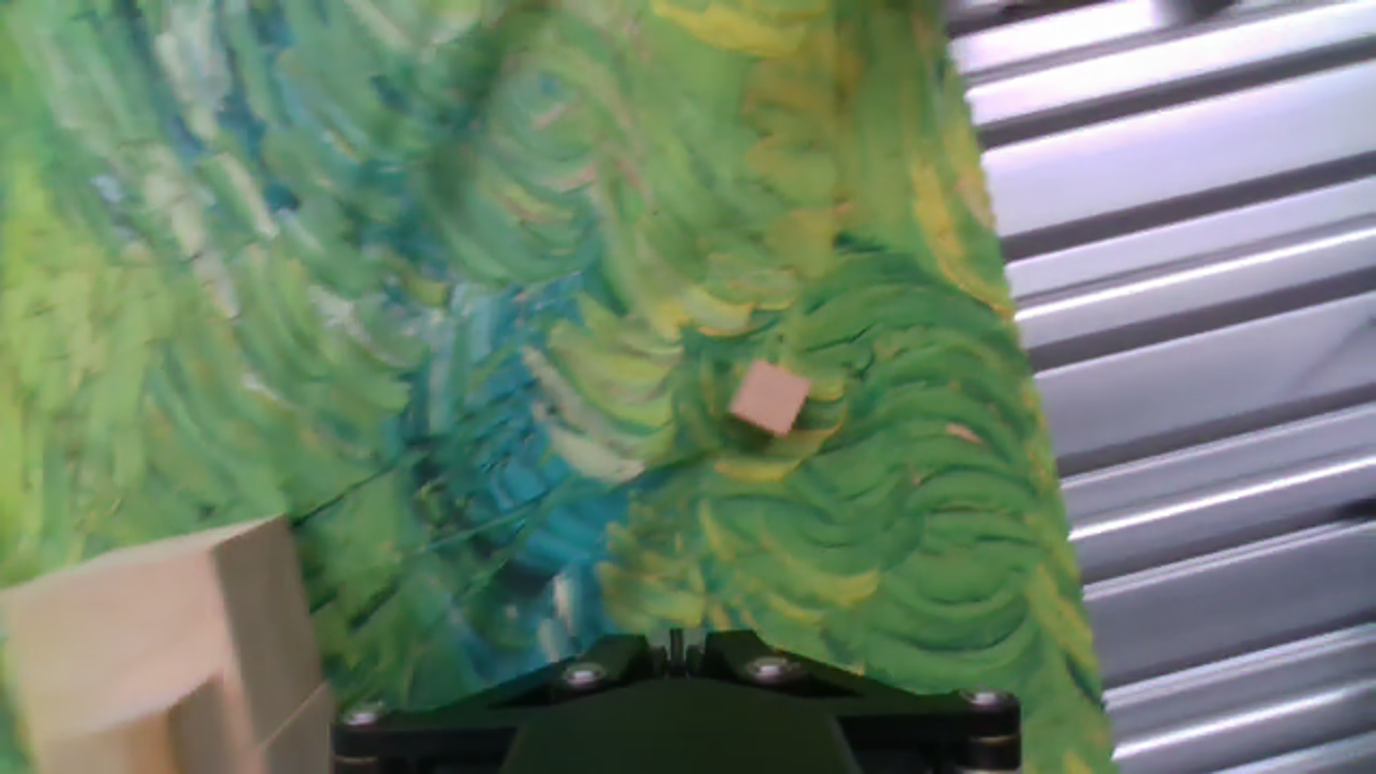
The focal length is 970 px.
the smaller block located at (770, 396) width estimate: 2.2 centimetres
